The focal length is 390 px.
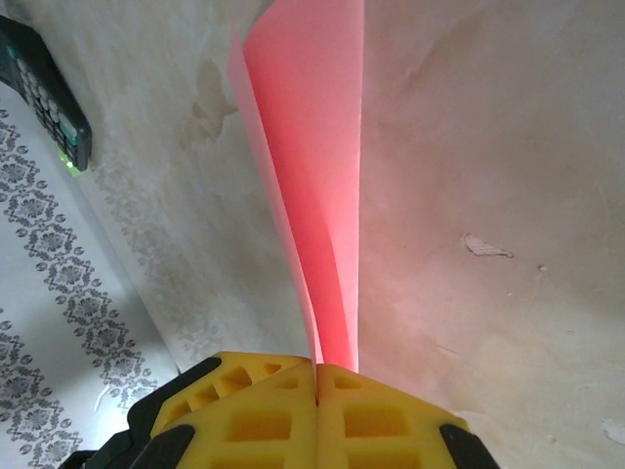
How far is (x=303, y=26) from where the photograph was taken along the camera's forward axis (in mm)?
107

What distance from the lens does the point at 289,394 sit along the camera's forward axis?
0.243 ft

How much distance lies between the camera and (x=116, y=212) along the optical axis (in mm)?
453

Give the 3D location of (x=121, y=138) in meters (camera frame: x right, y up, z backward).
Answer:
(-0.150, 0.079, -0.300)

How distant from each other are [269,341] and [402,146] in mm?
180

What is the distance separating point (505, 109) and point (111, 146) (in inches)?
13.38

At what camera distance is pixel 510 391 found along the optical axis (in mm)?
111

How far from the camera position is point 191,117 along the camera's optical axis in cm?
19.0

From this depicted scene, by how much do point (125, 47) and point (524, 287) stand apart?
0.232m

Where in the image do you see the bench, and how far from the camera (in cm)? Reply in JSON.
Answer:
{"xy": [508, 196], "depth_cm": 8.6}

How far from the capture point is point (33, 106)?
1.332ft

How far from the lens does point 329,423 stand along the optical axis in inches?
2.53

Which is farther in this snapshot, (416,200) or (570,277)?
(416,200)

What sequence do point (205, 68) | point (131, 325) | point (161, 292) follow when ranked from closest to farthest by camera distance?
point (205, 68) < point (161, 292) < point (131, 325)

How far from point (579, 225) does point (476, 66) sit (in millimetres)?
39

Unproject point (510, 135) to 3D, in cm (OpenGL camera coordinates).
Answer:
(4.2, 2.2, -8.0)

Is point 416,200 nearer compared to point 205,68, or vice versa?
point 416,200

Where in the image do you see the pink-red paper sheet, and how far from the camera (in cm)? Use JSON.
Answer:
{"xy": [323, 196], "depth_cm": 12.9}

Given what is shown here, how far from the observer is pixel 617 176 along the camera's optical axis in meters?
0.069
